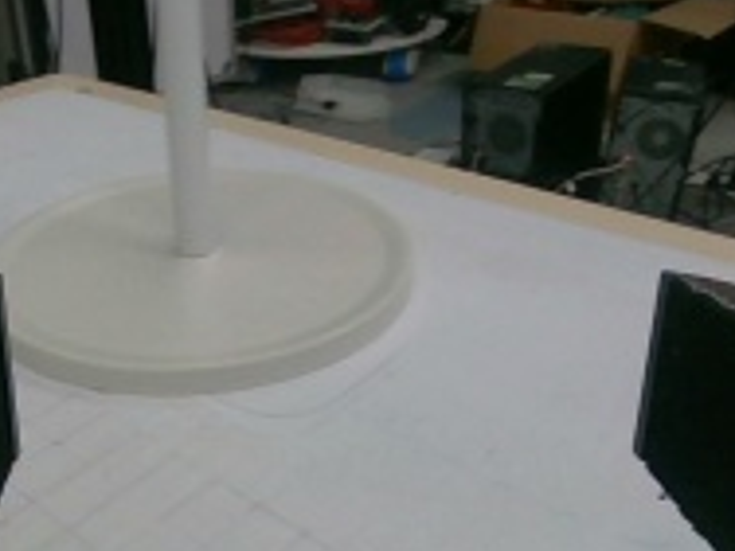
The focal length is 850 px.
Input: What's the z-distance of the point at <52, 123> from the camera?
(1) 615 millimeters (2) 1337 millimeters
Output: 1
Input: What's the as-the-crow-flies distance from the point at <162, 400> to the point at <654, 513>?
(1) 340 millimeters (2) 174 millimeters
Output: 2
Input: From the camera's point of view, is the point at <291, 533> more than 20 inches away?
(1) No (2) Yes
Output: 1
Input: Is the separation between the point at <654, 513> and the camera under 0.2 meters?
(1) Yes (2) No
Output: 2
